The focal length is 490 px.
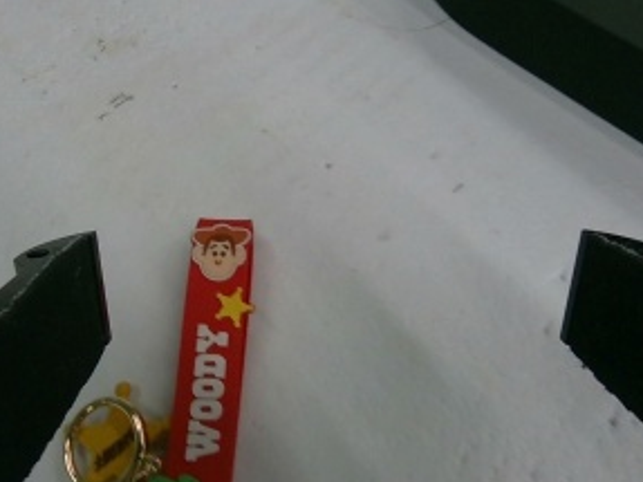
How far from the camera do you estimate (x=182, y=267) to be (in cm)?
14.7

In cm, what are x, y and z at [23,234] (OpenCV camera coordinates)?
(-9.6, -0.2, 14.9)

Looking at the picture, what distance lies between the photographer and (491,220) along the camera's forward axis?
16.3 cm

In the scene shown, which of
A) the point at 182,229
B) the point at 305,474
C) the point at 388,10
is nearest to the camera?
the point at 305,474

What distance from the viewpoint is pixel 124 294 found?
142 mm

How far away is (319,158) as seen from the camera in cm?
17.0

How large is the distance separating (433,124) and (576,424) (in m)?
0.105

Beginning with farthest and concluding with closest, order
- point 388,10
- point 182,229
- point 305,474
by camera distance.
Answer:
point 388,10
point 182,229
point 305,474

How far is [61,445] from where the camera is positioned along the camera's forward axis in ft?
0.398

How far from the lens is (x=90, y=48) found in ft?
0.618

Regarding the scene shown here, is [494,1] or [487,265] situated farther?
[494,1]

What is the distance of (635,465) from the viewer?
0.132 m

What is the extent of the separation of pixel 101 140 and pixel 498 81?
151 mm

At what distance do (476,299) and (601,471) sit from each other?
52 mm

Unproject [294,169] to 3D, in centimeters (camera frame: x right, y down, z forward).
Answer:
(-0.9, -2.5, 16.7)

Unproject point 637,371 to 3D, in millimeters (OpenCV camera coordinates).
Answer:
(51, 21, 83)

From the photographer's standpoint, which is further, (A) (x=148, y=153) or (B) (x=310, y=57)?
(B) (x=310, y=57)

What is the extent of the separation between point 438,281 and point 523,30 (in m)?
0.106

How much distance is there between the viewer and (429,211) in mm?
163

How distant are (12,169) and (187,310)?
87 mm

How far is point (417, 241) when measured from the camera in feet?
0.516

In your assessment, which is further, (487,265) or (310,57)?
(310,57)
